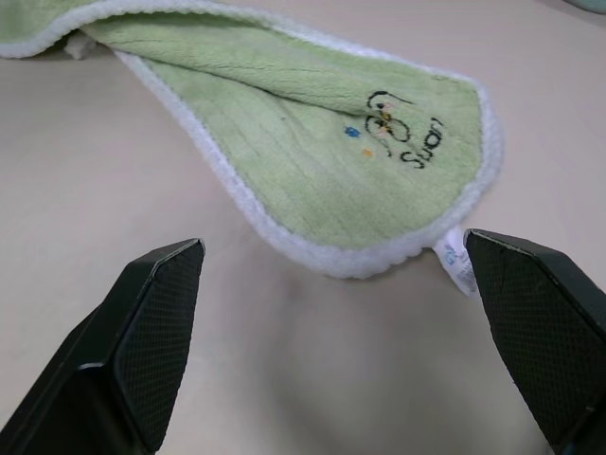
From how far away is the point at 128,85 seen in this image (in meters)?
0.224

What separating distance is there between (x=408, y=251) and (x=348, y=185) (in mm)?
45

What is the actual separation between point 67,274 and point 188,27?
16.3cm

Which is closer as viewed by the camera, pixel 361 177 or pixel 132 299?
pixel 132 299

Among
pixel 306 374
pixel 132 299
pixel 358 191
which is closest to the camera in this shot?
pixel 132 299

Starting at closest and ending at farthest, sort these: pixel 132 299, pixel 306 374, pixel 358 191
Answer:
pixel 132 299, pixel 306 374, pixel 358 191

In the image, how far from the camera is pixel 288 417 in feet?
0.413

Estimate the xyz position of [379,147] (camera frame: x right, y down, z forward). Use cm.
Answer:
(4.5, -4.4, 20.6)

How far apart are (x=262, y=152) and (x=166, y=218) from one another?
61 mm

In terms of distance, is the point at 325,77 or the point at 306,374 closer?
the point at 306,374

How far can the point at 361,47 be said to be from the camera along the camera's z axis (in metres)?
0.253

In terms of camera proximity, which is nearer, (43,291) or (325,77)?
(43,291)

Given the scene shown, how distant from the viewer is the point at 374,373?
13.5 cm

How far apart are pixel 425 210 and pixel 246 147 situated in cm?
9.7

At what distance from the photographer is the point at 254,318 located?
145mm

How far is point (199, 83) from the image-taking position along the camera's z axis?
0.747 ft

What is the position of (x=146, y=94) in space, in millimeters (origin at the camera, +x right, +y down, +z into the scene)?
(-90, -79, 220)

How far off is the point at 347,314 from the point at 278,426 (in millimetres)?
48

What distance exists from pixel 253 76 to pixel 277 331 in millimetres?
152

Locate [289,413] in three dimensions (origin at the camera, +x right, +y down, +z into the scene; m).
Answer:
(-0.003, 0.064, 0.127)

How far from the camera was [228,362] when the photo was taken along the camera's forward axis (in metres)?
0.133

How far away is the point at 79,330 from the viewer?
0.061 metres

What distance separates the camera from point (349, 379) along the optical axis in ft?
0.441
